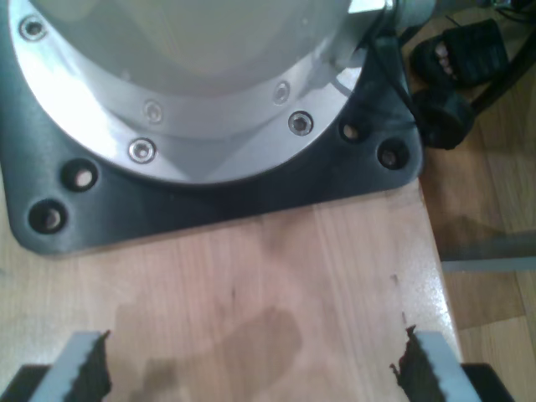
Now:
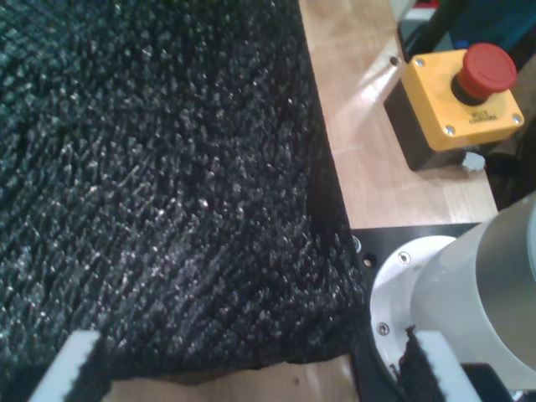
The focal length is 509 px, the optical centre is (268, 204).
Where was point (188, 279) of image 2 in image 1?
out of view
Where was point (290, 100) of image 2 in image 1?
out of view
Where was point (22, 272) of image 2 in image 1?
out of view
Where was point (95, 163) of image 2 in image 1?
out of view
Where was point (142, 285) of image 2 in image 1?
out of view
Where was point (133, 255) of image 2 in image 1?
out of view
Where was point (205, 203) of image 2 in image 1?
out of view
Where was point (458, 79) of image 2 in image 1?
out of view
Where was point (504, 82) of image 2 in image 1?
out of view
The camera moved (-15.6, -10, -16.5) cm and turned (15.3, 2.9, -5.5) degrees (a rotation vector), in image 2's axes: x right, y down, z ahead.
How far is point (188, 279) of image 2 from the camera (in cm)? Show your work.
Match in image 1: out of view, so can't triangulate
Depth ~ 24.8 cm
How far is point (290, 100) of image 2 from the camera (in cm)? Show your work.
Match in image 1: out of view, so can't triangulate
Depth ~ 31.4 cm
